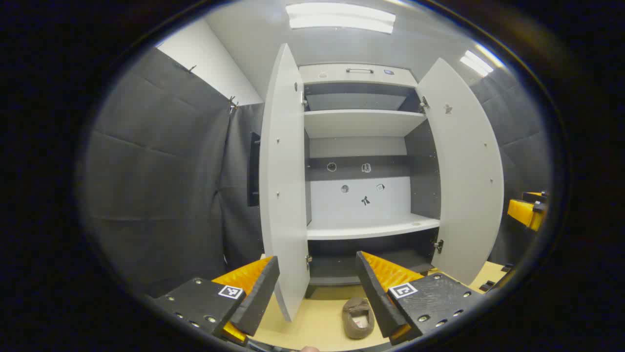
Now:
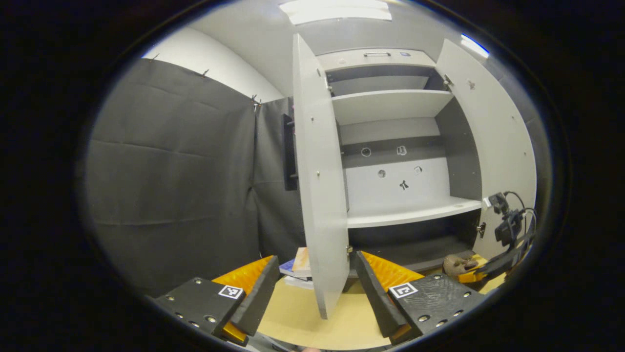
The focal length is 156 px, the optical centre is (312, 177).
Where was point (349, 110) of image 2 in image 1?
[321, 125]
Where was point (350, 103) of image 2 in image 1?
[322, 119]
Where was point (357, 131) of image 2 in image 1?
[326, 146]
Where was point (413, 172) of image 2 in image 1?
[375, 189]
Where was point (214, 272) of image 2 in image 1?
[182, 274]
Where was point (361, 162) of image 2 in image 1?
[325, 176]
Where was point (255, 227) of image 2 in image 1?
[219, 231]
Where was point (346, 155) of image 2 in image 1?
[312, 168]
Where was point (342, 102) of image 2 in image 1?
[314, 117]
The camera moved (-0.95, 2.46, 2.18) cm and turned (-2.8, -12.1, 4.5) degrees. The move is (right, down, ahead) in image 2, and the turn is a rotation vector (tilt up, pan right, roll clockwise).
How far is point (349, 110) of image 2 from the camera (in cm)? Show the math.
Same point in image 1: (321, 125)
Lens distortion: too large to triangulate
Estimated depth ≈ 57.0 cm
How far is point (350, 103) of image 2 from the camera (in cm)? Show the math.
Same point in image 1: (322, 119)
Lens distortion: too large to triangulate
Estimated depth ≈ 51.8 cm
